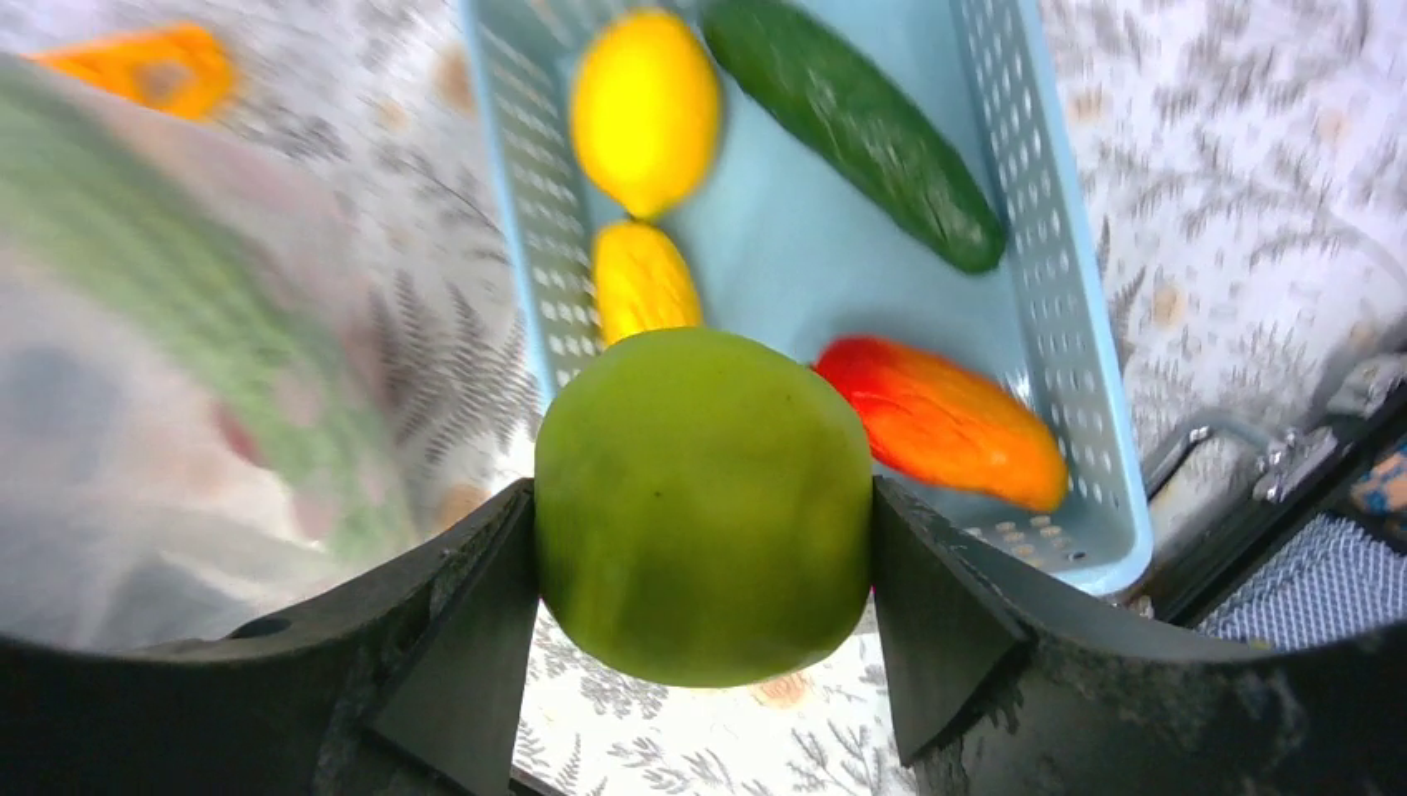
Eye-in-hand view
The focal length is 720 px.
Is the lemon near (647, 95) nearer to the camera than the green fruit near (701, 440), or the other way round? the green fruit
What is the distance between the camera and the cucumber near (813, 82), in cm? 30.0cm
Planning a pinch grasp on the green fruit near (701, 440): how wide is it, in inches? 2.3in
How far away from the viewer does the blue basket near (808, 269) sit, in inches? 13.7in
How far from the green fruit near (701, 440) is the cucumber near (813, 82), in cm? 23.8cm
